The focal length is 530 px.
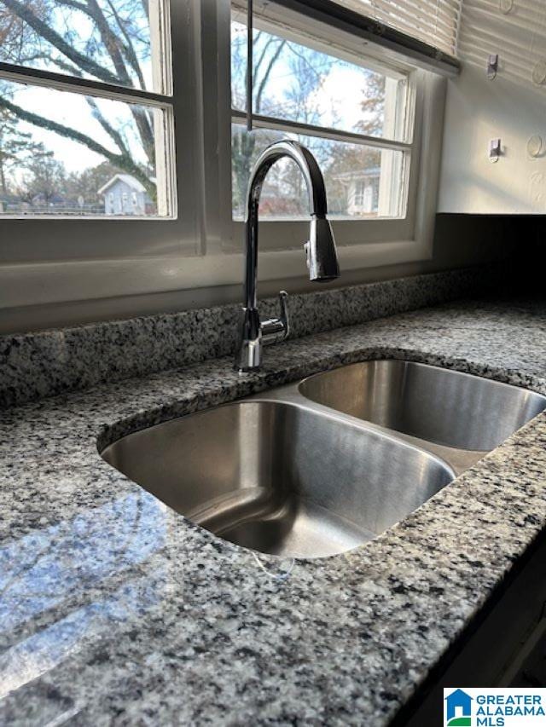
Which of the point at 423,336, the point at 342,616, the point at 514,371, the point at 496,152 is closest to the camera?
the point at 342,616

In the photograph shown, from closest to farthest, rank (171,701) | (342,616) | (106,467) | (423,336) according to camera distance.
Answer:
(171,701) → (342,616) → (106,467) → (423,336)

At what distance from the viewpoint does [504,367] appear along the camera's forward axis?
3.17 feet

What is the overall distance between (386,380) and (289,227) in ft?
1.30

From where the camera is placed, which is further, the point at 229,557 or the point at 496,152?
the point at 496,152

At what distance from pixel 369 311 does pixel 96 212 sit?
736 millimetres

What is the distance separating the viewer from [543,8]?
50.1 inches

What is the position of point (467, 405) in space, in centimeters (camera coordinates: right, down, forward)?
(38, 8, 102)

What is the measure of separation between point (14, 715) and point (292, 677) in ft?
0.51

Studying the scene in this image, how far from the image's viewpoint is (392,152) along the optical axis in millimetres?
1497

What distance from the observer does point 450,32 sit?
142 centimetres

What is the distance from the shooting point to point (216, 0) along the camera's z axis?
913 mm

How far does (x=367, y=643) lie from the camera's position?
345 millimetres

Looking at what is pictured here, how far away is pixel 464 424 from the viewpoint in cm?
104

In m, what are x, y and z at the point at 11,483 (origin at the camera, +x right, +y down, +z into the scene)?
(-0.27, 0.12, 0.54)

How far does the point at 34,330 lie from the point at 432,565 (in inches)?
25.4

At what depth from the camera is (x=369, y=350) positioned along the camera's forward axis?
3.57ft

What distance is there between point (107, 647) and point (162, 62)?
89cm

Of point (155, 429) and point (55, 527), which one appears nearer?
point (55, 527)

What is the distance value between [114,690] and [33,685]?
0.05 meters

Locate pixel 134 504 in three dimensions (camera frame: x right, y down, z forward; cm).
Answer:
(-13, 14, 51)

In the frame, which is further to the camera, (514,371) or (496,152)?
(496,152)

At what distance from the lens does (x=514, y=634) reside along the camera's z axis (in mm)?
524
